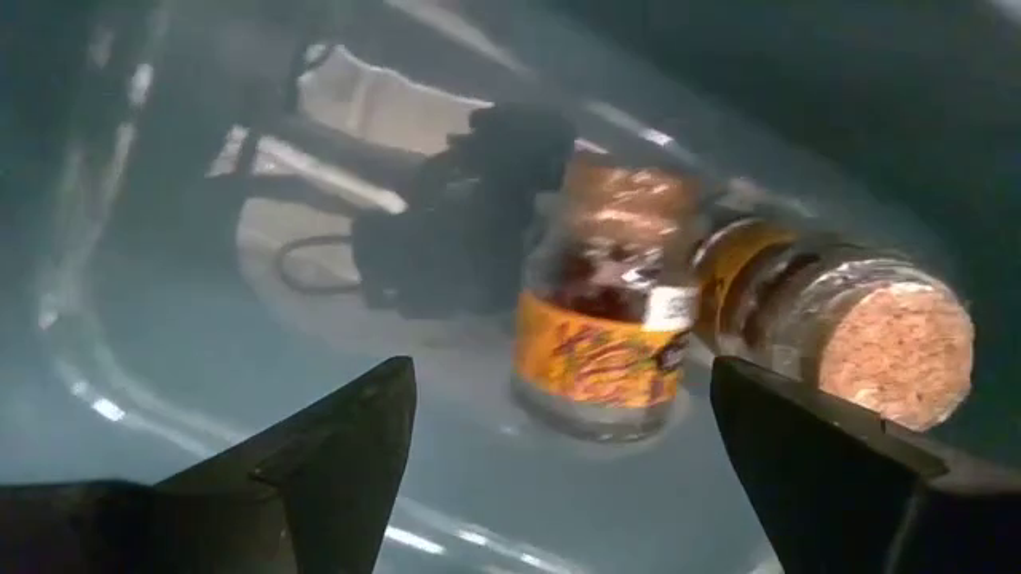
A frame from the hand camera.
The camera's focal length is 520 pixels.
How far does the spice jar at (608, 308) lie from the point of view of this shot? 4.2 inches
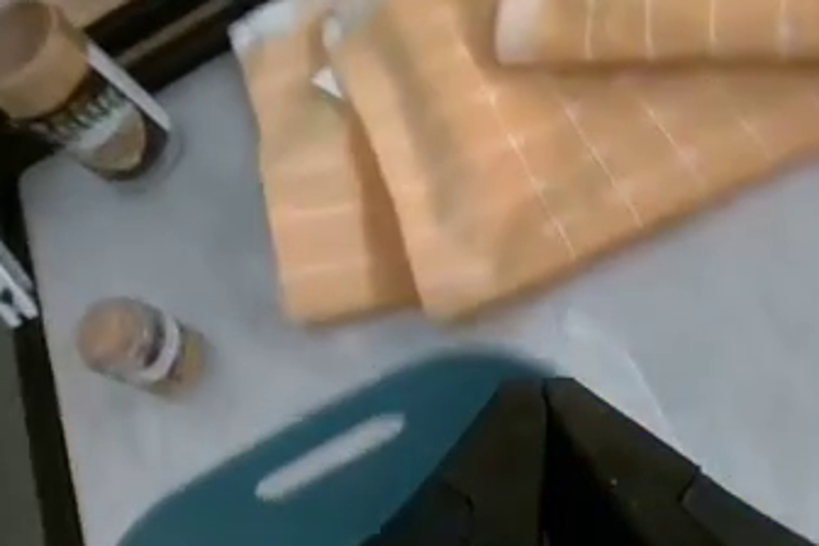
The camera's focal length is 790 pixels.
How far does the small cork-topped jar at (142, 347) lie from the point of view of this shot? 15.0 inches
